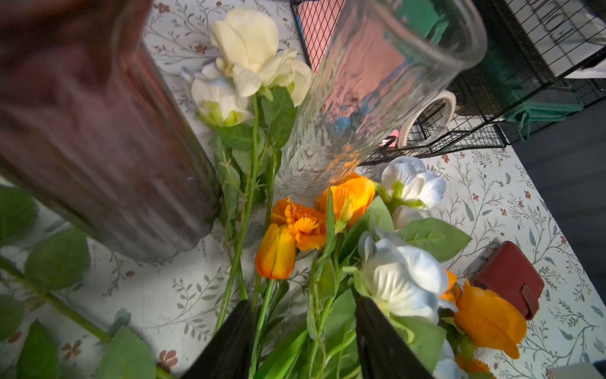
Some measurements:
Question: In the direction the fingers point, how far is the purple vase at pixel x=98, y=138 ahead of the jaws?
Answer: 0.9 cm

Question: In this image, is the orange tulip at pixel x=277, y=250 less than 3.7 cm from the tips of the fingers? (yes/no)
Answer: no

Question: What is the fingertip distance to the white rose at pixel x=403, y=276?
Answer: 9.1 cm

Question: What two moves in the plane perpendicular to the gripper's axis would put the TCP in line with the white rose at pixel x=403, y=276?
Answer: 7.2 cm to the right, 3.2 cm down

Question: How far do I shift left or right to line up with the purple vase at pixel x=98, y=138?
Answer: 6.9 cm to the left

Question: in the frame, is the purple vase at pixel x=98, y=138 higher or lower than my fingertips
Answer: higher

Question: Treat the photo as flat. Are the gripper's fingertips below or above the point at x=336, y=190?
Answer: below

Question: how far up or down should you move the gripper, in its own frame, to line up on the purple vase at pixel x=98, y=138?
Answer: 7.0 cm up

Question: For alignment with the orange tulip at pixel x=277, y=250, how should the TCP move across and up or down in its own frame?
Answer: 2.0 cm to the left, 3.3 cm down

